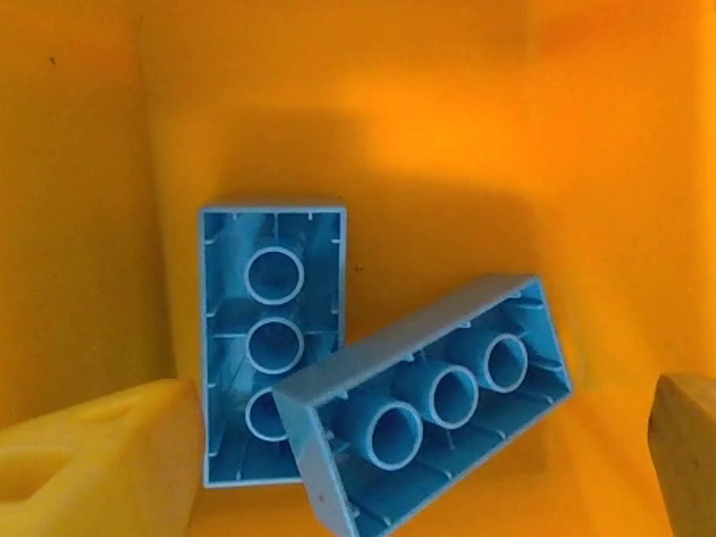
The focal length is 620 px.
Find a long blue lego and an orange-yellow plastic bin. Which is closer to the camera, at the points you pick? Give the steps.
Long blue lego: at (411, 406), depth ≈ 11.8 cm
Orange-yellow plastic bin: at (463, 18), depth ≈ 15.7 cm
Compare the depths: 11.8 < 15.7
Answer: long blue lego
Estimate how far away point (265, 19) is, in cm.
15.2
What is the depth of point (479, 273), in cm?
16.4
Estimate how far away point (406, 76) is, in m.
0.16
